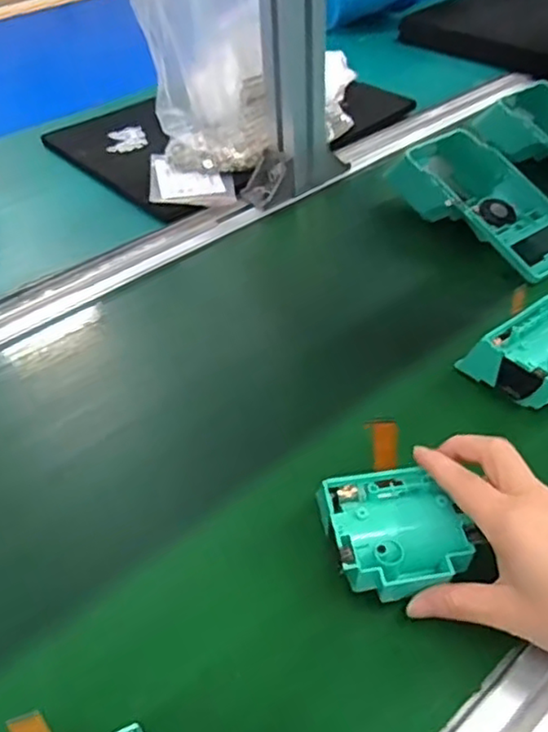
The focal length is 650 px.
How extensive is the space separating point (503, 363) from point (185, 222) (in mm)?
327

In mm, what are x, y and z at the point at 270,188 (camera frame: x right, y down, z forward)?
(-3, -168, 635)

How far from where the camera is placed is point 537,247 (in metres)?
0.575

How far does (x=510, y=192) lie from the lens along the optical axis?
60.0 centimetres

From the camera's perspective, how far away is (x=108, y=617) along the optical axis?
380 millimetres

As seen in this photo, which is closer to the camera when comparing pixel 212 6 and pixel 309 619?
pixel 309 619

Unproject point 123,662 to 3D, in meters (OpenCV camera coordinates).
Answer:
(-0.078, 0.154, 0.332)

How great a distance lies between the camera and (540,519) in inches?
11.29

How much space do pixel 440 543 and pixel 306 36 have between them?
0.441 meters

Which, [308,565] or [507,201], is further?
[507,201]

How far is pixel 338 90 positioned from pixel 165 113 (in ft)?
0.798

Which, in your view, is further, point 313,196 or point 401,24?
point 401,24

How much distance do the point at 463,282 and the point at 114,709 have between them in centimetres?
42.6

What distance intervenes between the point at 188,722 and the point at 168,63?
0.535 m

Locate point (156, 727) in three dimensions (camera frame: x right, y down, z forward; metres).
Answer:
(-0.055, 0.169, 0.295)

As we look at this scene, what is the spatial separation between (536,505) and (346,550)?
93mm

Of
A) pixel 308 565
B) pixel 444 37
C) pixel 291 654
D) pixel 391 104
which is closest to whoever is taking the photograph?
pixel 291 654

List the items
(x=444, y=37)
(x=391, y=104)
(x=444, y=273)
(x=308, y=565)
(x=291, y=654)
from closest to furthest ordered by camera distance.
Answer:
(x=291, y=654)
(x=308, y=565)
(x=444, y=273)
(x=391, y=104)
(x=444, y=37)

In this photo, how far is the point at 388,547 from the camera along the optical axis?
321 millimetres

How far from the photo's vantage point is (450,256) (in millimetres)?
579

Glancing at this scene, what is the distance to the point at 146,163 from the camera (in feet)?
2.207

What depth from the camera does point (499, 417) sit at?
1.422ft

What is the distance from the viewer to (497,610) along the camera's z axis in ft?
0.954
